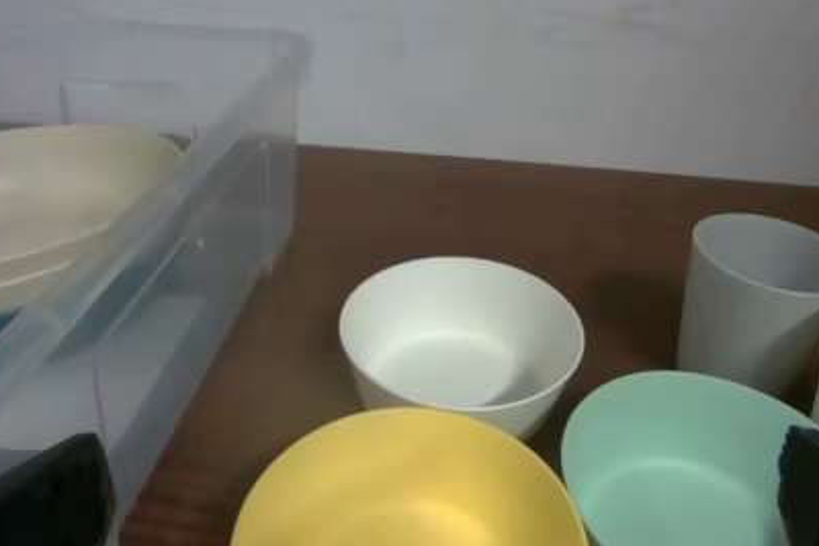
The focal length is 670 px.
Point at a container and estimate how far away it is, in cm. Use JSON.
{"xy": [93, 365], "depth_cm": 21.5}
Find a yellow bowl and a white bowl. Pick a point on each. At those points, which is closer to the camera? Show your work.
Yellow bowl: pixel (406, 506), depth ~ 27.8 cm
White bowl: pixel (461, 330), depth ~ 38.1 cm
Comparison: 27.8 < 38.1
Closer: yellow bowl
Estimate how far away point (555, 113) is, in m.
0.594
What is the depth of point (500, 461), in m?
0.262
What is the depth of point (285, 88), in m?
0.394
